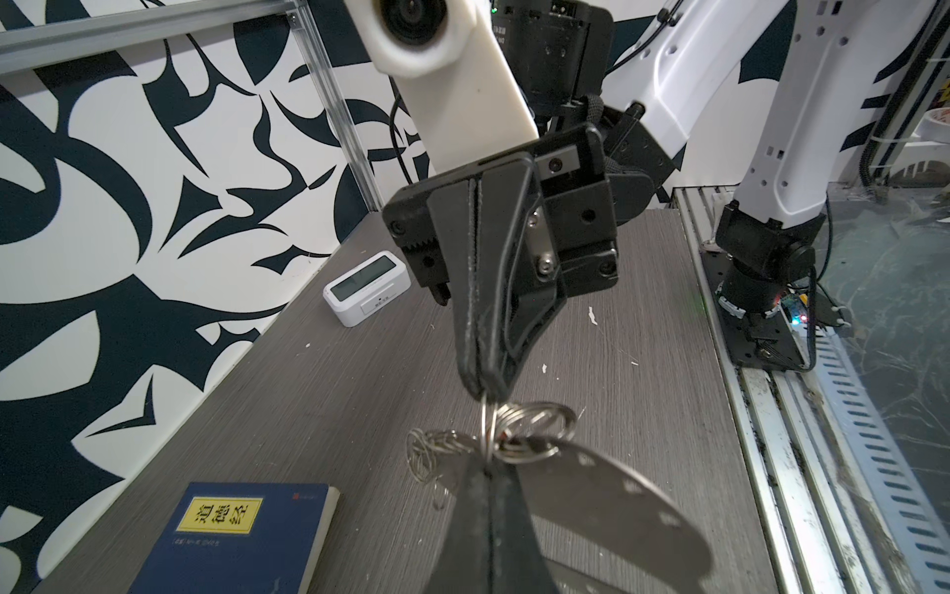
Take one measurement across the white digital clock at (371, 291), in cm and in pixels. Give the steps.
True size ≈ 8.4 cm
Endpoints: (355, 267), (381, 306)
Size in pixels = sqrt((381 - 355)^2 + (306 - 267)^2) = 47 px
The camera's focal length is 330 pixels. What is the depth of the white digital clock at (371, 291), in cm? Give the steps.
Distance = focal length * true size / size in pixels = 330 * 8.4 / 47 = 59.0 cm
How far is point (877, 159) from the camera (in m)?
0.565
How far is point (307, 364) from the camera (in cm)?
51.8
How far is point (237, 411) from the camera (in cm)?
47.7
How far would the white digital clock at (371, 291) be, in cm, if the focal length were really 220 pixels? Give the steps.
Distance = focal length * true size / size in pixels = 220 * 8.4 / 47 = 39.3 cm
